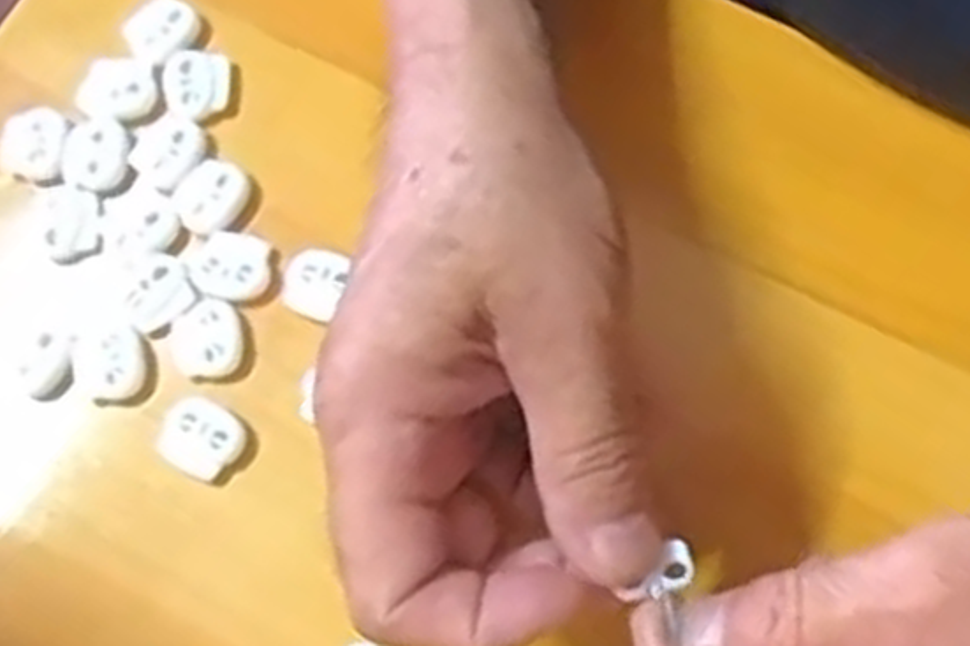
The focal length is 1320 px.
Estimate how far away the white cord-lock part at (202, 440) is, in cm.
36.0
